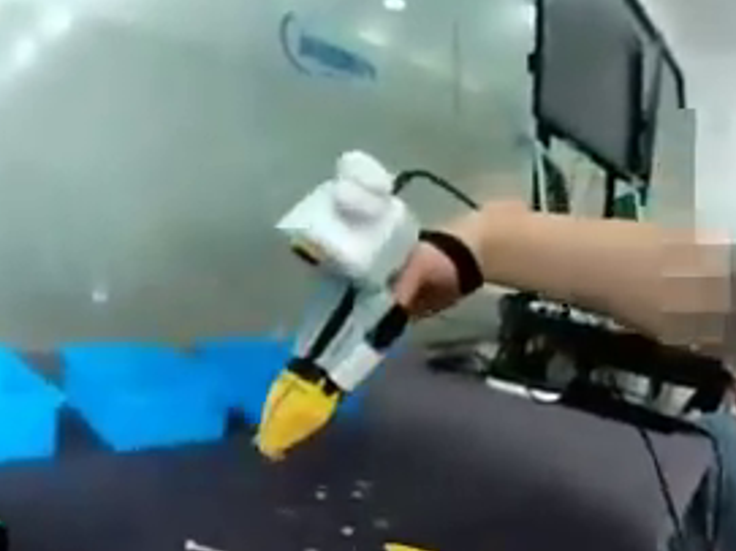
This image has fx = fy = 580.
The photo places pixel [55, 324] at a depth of 69.2 cm.
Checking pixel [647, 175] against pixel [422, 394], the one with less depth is pixel [422, 394].
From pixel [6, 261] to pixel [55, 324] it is 11.4 cm.
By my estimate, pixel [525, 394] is 83.6 cm from the camera.
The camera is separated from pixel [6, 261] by 62.9 cm.
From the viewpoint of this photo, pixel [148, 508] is 33.6 cm away.
